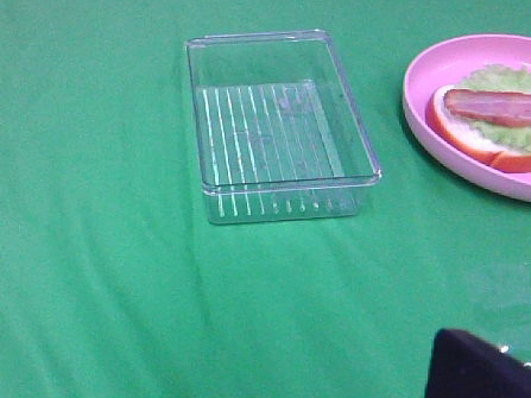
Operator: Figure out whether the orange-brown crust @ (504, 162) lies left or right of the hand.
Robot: Right
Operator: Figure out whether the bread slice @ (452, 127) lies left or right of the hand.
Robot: Right
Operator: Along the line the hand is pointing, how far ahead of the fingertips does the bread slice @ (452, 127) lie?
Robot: ~38.7 centimeters
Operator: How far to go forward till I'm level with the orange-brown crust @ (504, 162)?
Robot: ~36.1 centimeters
